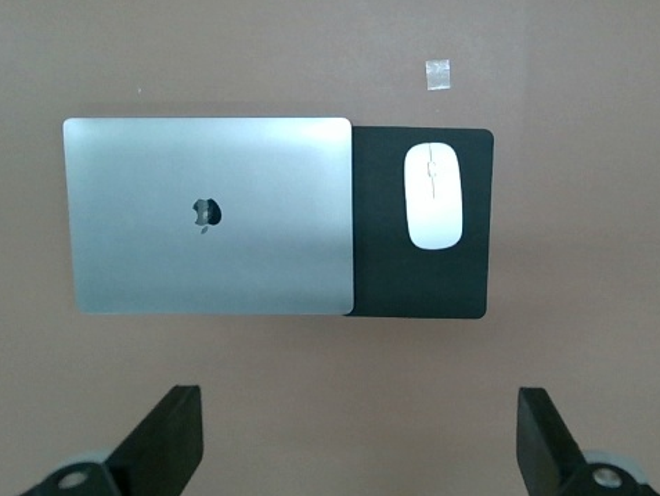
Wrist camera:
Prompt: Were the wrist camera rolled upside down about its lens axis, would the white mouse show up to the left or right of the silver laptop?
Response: Left

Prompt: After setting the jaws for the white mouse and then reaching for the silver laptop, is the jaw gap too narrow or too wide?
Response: Too narrow

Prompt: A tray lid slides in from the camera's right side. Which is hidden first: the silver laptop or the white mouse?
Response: The white mouse

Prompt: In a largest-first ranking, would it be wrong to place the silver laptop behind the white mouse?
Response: Yes

